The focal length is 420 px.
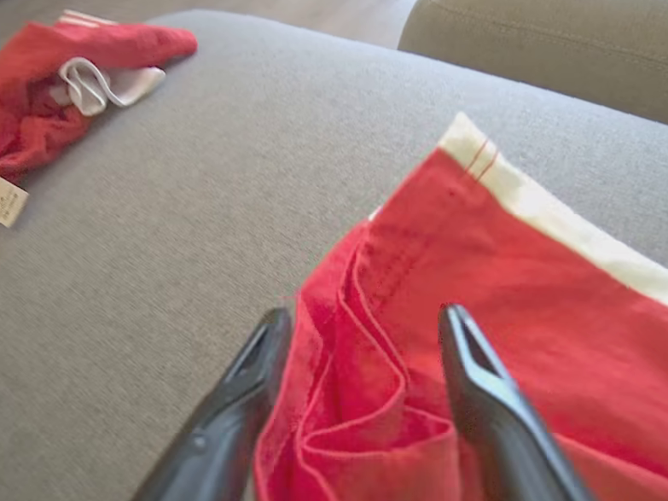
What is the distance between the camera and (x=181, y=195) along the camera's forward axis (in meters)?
0.266

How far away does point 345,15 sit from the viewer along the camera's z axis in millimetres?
1181

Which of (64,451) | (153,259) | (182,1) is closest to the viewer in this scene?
(64,451)

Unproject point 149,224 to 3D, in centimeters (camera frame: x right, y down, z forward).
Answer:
(-10.9, -1.5, 25.7)

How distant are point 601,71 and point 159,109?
394 mm

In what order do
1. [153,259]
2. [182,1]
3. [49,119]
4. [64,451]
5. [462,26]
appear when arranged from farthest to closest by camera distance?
[182,1], [462,26], [49,119], [153,259], [64,451]

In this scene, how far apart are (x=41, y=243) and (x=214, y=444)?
25.5 centimetres

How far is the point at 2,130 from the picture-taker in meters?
0.304

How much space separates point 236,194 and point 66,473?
0.538ft

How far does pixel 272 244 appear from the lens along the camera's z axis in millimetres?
229

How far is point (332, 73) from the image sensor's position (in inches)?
12.85

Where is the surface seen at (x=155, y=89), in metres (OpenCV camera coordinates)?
(-0.143, -0.129, 0.354)

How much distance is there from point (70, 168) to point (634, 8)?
48.8 centimetres

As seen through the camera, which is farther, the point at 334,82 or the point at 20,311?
the point at 334,82

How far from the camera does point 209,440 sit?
0.073 metres

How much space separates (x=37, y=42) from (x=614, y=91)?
47.7cm

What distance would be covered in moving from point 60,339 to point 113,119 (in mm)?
186

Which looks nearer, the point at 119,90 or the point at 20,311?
the point at 20,311

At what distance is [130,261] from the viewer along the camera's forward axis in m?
0.243

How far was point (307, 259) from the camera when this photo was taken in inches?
8.57

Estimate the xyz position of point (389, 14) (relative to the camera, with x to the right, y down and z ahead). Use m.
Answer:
(0.148, -0.625, 1.150)

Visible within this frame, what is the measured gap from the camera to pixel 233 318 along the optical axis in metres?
0.206
